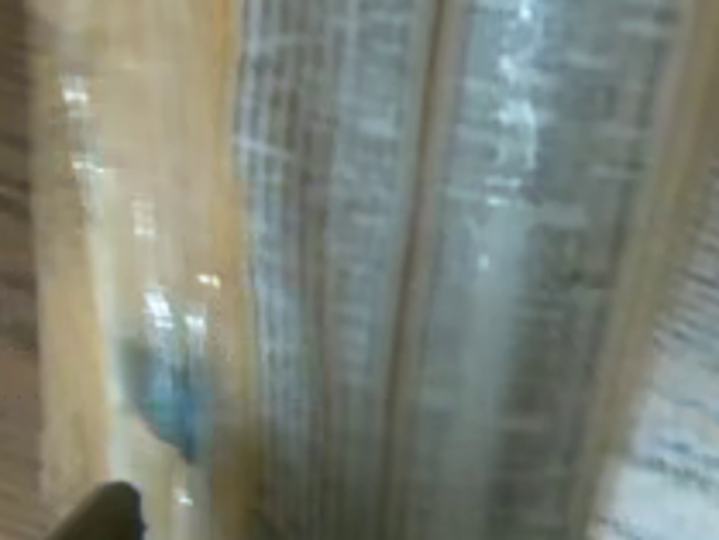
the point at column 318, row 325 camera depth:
12.9 cm.
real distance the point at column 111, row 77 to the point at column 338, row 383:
4.4 cm.
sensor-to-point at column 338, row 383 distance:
13.1 cm.
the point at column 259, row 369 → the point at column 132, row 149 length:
2.9 cm.
